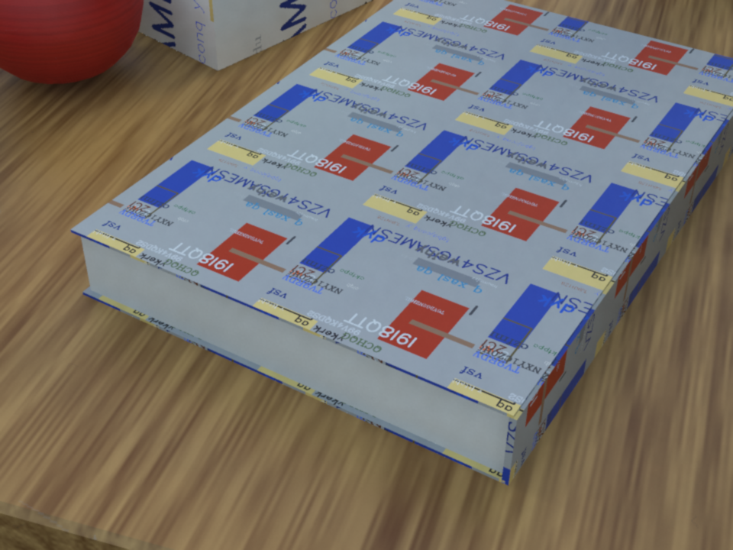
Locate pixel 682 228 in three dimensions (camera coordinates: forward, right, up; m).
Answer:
(0.369, 0.104, 0.015)

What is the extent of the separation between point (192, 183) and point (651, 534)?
0.17m

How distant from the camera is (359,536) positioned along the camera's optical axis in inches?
10.56

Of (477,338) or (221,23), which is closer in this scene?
(477,338)

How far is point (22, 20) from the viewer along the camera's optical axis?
40.1 cm

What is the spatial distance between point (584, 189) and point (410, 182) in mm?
53

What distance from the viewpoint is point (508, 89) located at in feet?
1.28

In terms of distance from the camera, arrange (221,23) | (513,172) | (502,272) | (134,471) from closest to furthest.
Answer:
(134,471)
(502,272)
(513,172)
(221,23)

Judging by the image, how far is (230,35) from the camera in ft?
1.46

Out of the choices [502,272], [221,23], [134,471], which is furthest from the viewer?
[221,23]

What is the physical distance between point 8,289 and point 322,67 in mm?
137

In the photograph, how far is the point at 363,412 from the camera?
0.30 meters

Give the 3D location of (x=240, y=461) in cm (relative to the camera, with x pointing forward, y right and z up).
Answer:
(28.7, -3.2, -4.8)

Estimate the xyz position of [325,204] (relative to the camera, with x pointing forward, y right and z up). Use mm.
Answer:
(335, -12, 21)

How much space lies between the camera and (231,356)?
316mm

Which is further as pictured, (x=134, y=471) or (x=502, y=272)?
(x=502, y=272)

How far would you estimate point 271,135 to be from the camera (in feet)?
1.20

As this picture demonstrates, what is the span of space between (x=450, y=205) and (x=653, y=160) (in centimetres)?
7.1

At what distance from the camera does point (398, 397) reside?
0.29 metres

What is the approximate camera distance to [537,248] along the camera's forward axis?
31.8cm

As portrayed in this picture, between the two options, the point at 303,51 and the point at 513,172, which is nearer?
the point at 513,172

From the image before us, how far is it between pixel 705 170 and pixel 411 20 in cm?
13.1

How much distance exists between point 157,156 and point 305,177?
3.09 inches
